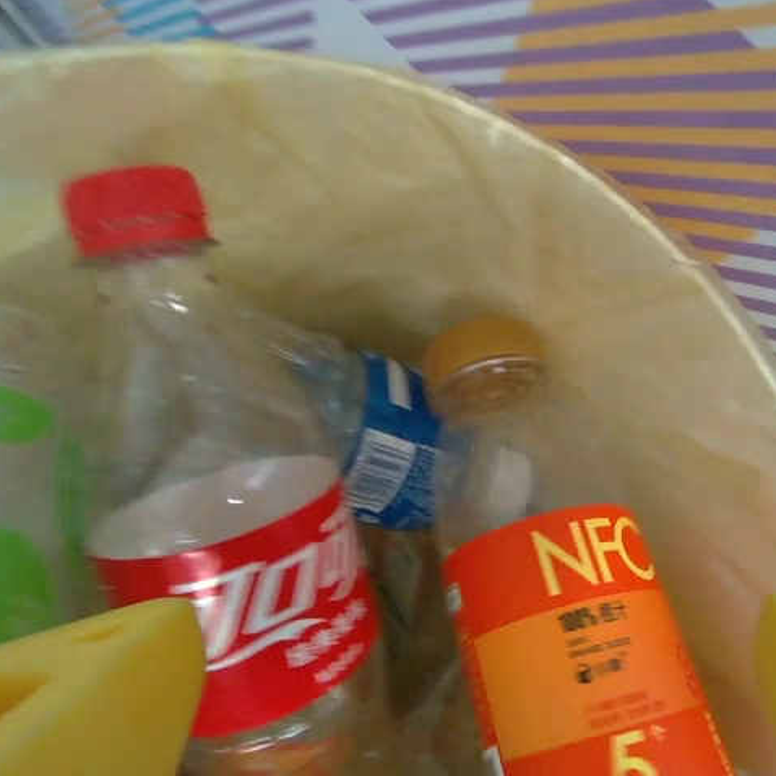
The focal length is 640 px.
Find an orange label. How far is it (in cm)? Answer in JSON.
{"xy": [580, 671], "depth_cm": 14.7}
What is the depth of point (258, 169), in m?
0.180
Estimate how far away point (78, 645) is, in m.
0.075
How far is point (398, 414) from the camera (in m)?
0.220
